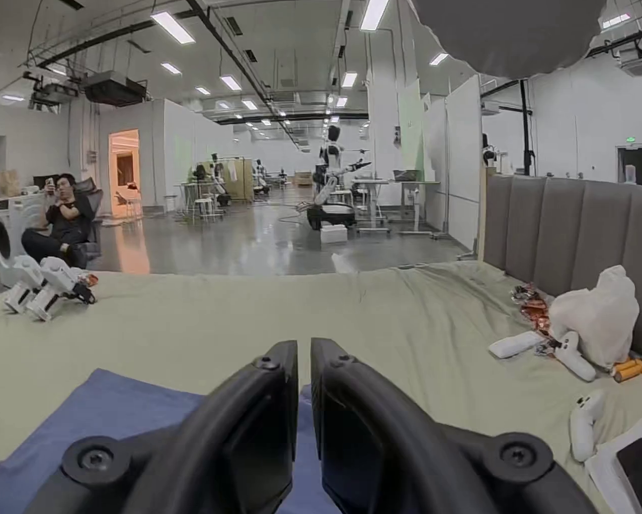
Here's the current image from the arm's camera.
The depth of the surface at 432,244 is 326.4 centimeters.
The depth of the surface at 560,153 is 481.6 centimeters.
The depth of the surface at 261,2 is 425.9 centimeters.
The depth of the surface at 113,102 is 518.1 centimeters.
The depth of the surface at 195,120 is 613.8 centimeters.
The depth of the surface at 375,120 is 538.4 centimeters.
